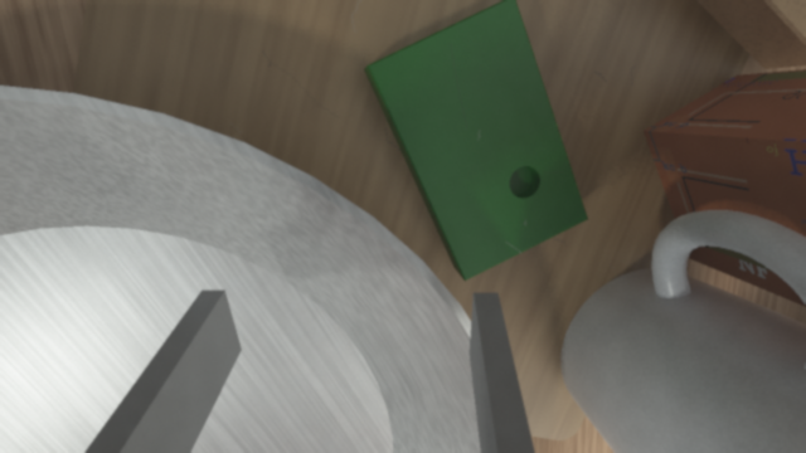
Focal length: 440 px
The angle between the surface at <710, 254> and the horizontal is 90 deg.
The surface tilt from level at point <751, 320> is 89 deg.
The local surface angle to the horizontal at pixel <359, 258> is 42 deg.
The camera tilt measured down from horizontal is 72 deg.
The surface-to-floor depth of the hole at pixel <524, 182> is 0.6 centimeters.
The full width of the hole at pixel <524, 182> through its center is 1.0 centimeters.
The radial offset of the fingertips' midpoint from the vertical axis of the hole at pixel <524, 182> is 6.4 centimeters.
